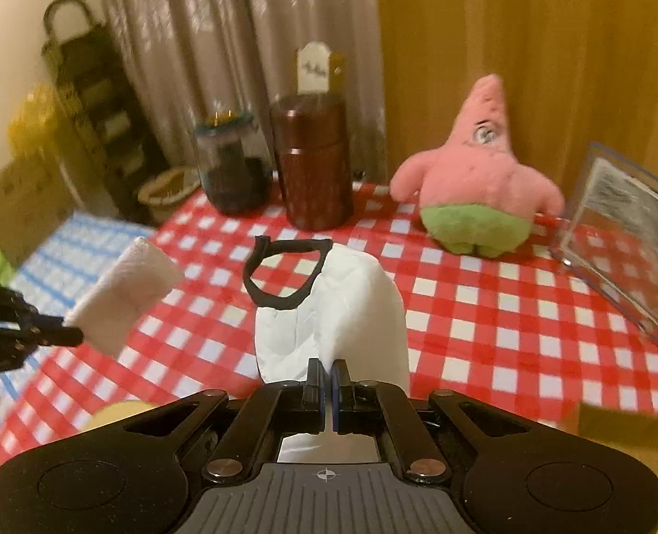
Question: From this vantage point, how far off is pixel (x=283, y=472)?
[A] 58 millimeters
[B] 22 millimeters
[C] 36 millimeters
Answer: A

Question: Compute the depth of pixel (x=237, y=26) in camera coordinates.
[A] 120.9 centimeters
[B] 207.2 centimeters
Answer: A

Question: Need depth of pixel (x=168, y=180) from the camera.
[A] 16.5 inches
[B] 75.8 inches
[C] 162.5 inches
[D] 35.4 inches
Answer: B

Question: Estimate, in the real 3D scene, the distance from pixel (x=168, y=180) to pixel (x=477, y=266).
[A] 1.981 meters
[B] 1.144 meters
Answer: A

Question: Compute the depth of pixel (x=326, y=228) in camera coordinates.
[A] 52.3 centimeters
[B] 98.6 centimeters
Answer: A

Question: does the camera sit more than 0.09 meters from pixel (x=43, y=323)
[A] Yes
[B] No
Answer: A

